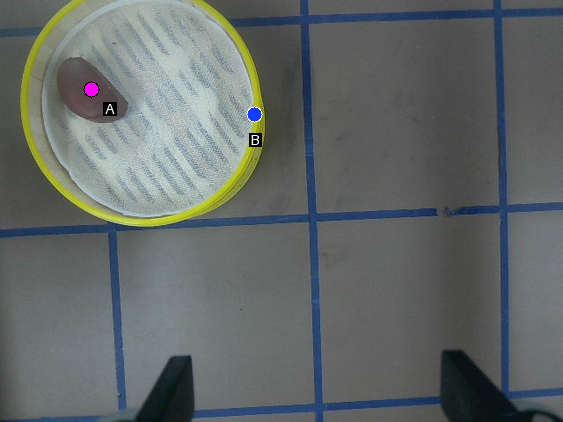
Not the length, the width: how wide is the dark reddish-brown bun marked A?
~1.7 in.

